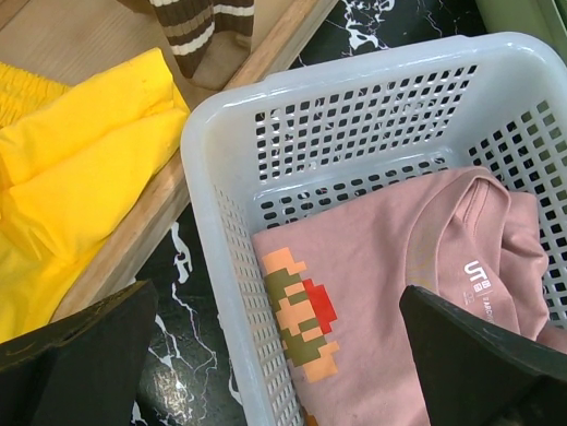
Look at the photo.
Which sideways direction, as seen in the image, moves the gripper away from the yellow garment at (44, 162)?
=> right
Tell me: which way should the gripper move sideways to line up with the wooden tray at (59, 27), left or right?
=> left
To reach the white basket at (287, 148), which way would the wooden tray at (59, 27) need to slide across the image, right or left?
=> right
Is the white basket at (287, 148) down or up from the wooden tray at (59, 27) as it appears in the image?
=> down
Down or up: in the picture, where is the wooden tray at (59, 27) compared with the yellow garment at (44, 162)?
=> up
